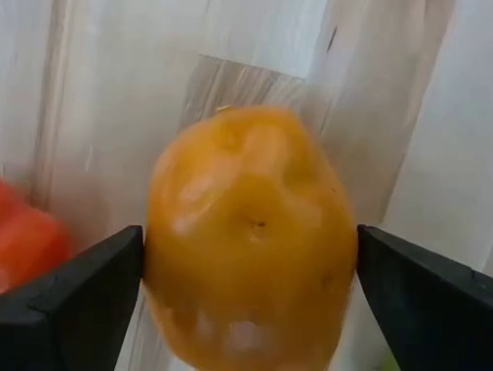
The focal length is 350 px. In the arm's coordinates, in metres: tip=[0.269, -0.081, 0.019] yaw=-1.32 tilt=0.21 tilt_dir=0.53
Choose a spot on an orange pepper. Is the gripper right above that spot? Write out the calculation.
Orange pepper: at (248, 240)
Where the gripper would land: (250, 239)
Offset right in the picture ≈ -0.001 m
Offset up in the picture ≈ 0.005 m
Picture right, in the arm's axes = (cos(yaw), sin(yaw)) = (cos(-1.32), sin(-1.32)) = (0.248, -0.969)
Picture up, in the arm's axes = (-sin(yaw), cos(yaw)) = (0.969, 0.248)
Move = offset right × picture right + offset up × picture up = -0.001 × (0.248, -0.969) + 0.005 × (0.969, 0.248) = (0.005, 0.002) m
Goal = tip + move = (0.269, -0.081) + (0.005, 0.002) = (0.274, -0.079) m
Distance to move = √(0.005² + 0.002²) = 0.005 m
Lined up (within 0.02 m)? 0.005 < 0.02, so yes
